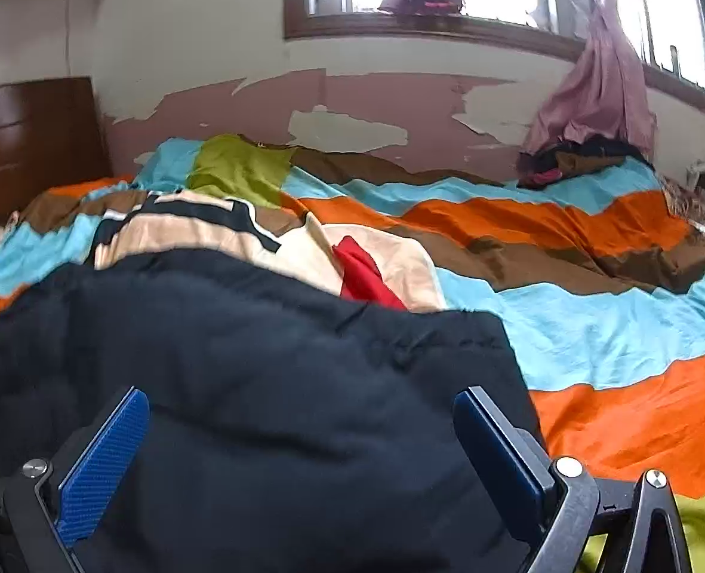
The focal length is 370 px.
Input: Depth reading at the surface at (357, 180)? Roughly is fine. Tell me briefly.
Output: About 0.88 m from the camera.
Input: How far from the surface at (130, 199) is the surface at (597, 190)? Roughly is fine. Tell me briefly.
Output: That's roughly 1.08 m.
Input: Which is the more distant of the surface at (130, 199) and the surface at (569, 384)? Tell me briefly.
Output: Probably the surface at (130, 199).
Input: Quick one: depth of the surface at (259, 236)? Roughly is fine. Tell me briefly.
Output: The depth is 0.54 m.
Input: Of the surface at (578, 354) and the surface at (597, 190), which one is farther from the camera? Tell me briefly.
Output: The surface at (597, 190), by depth.
